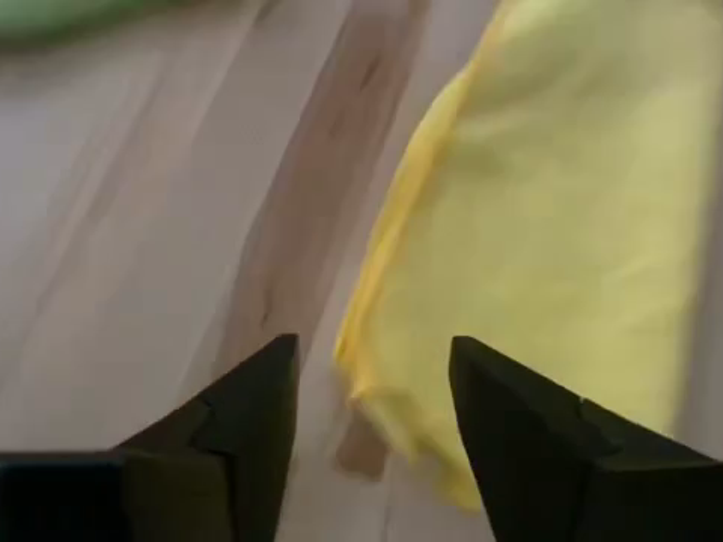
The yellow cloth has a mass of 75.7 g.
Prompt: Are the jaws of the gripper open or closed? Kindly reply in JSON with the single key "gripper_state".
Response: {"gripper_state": "open"}

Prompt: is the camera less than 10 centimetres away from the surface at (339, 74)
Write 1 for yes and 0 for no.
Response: 0

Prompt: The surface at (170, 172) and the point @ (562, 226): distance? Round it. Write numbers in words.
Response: nineteen centimetres

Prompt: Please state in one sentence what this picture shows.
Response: The picture shows a yellow cloth lying on a wooden surface, seen between the two dark jaws of a gripper.

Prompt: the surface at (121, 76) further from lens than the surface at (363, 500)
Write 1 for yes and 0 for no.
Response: 1

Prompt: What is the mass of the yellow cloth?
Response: The mass of the yellow cloth is 75.7 g.

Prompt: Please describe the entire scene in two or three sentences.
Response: A yellow cloth lies on a pale wooden surface with darker brown streaks in its grain. Two dark gripper jaws extend into the view from the bottom, and part of a blurred green object is visible at the upper left. The image as a whole is somewhat blurred.

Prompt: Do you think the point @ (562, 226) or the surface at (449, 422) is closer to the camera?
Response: the surface at (449, 422)

